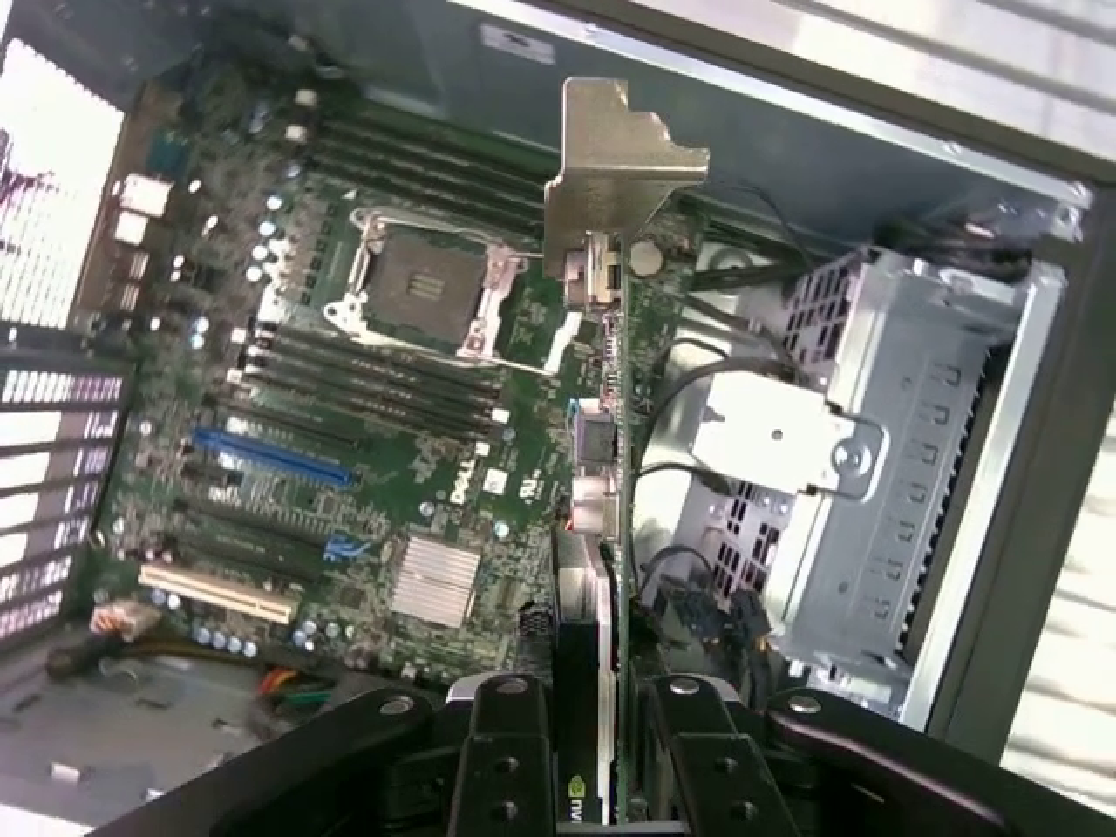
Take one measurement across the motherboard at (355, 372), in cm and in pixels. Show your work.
True size ≈ 31.1 cm
Endpoints: (315, 654), (394, 110)
Size in pixels = √((394 − 315)² + (654 − 110)²) = 550 px
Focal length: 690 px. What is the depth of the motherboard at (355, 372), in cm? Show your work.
Depth = focal length × true size ÷ size in pixels = 690 × 31.1 ÷ 550 = 39.0 cm
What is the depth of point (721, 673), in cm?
32.1
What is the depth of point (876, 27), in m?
0.415
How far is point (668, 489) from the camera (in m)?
0.408
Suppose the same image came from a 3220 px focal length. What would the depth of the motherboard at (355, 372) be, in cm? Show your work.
Depth = focal length × true size ÷ size in pixels = 3220 × 31.1 ÷ 550 = 182.1 cm
